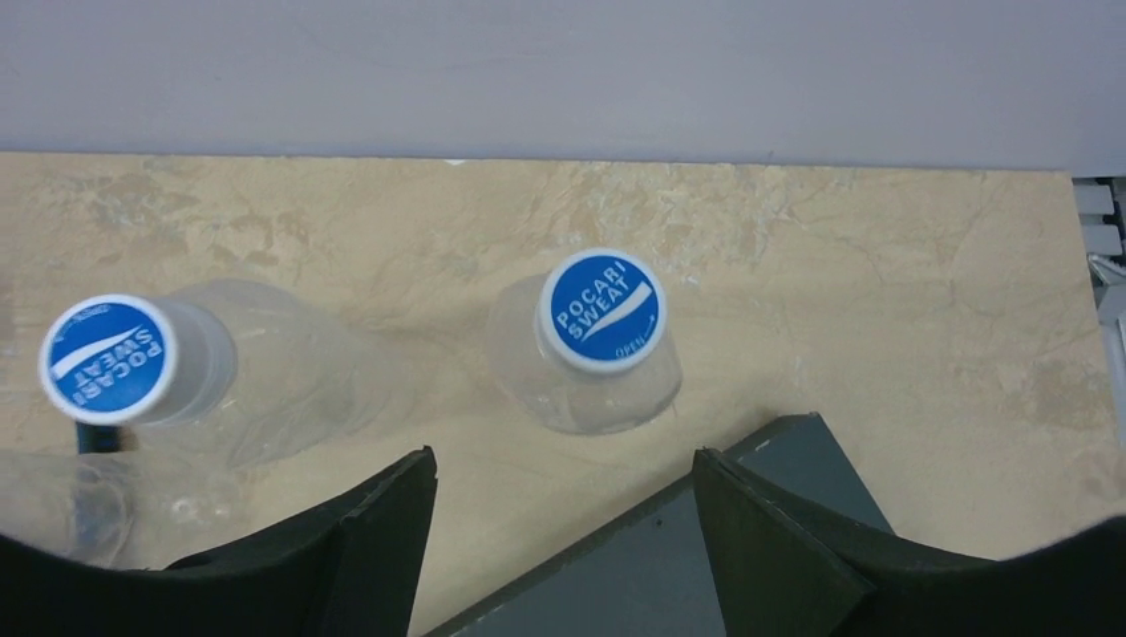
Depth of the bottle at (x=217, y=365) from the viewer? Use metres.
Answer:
Roughly 0.141 m from the viewpoint.
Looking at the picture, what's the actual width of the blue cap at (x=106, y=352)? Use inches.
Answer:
1.1 in, roughly.
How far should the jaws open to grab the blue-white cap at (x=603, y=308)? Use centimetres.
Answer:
2.8 cm
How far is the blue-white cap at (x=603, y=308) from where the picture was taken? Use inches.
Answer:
The depth is 5.0 in.
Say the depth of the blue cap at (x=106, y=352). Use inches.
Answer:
Roughly 4.9 in.
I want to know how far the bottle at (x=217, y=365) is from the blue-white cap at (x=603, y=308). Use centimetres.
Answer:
I'd say 9.6 cm.
